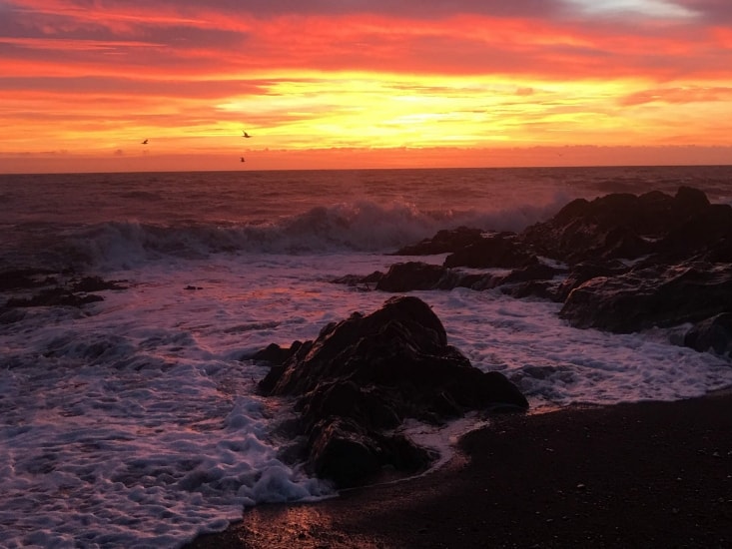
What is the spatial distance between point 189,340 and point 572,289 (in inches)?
327

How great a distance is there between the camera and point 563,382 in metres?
10.8

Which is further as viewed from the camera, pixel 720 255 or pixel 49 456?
pixel 720 255

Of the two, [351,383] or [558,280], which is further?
[558,280]

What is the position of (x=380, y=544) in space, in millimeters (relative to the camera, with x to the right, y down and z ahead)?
(128, 2308, 6094)

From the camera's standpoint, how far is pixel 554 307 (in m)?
15.9

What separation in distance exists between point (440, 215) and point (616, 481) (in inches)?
1241

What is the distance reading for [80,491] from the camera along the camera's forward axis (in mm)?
7338

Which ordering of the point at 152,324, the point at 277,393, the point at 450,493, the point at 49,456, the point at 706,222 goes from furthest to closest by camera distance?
1. the point at 706,222
2. the point at 152,324
3. the point at 277,393
4. the point at 49,456
5. the point at 450,493

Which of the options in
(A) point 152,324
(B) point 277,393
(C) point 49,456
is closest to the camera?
(C) point 49,456

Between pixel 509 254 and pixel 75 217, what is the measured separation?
28.6m

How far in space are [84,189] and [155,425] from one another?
203ft

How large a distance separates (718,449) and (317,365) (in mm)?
5295

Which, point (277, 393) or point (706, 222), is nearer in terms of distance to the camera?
point (277, 393)

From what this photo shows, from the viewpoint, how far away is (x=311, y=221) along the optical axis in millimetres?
33443

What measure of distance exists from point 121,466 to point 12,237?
27490mm

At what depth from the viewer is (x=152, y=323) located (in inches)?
607

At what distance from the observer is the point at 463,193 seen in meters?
59.5

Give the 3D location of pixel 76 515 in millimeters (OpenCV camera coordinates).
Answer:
(-2741, 2283, 6756)

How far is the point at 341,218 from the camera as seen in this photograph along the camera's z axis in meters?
33.7

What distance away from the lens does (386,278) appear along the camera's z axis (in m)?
19.7

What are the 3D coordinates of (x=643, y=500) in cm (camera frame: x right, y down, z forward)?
(261, 213, 670)

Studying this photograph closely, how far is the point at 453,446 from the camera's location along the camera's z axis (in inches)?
328
